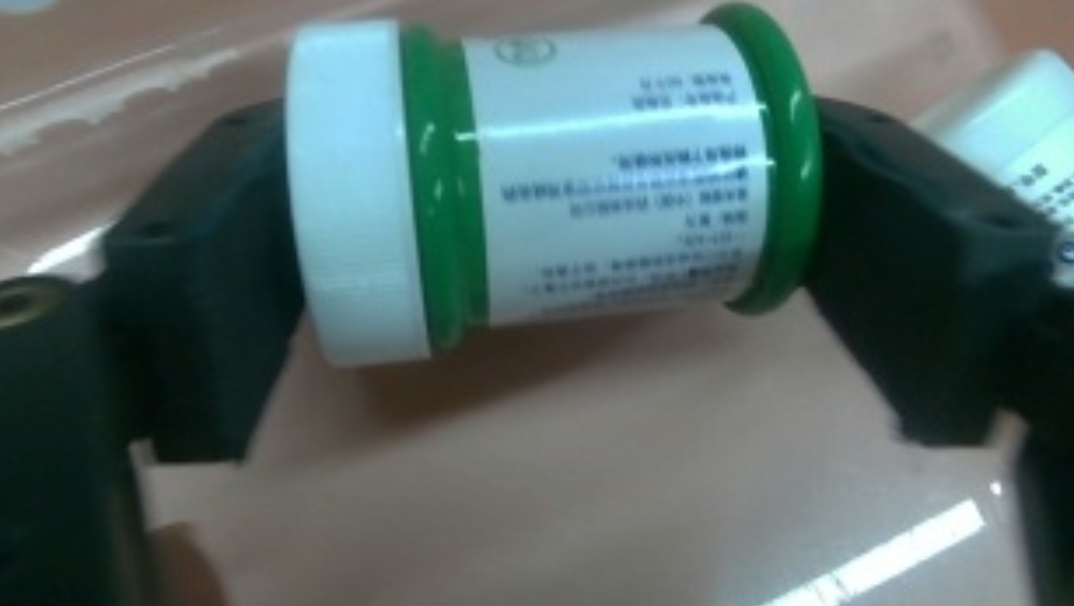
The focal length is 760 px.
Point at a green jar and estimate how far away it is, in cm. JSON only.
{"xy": [543, 173], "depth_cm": 7.4}
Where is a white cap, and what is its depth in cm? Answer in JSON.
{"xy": [344, 99], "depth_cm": 7.5}
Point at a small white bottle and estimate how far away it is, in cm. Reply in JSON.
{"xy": [1026, 124], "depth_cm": 8.9}
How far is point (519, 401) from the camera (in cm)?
10.8
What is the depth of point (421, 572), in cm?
10.3
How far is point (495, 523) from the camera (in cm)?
10.5
